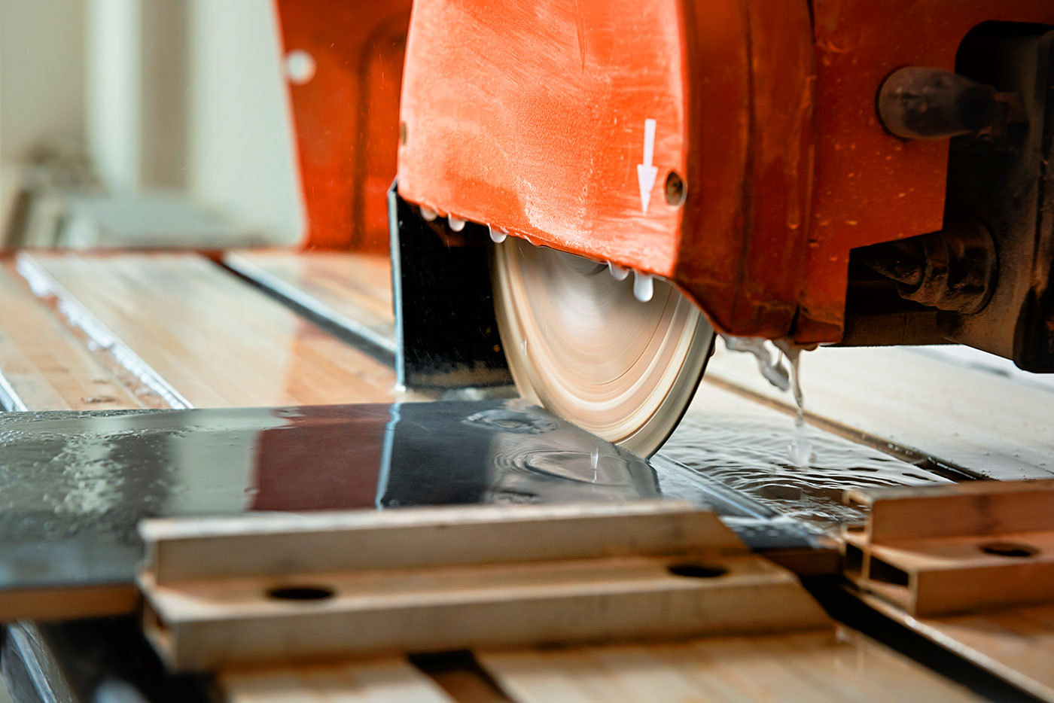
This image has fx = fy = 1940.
Tell me how far into the scene the metal bracket near <455, 579> sits, measured from the camera. Give it in centimetres. -> The depth is 121 centimeters.
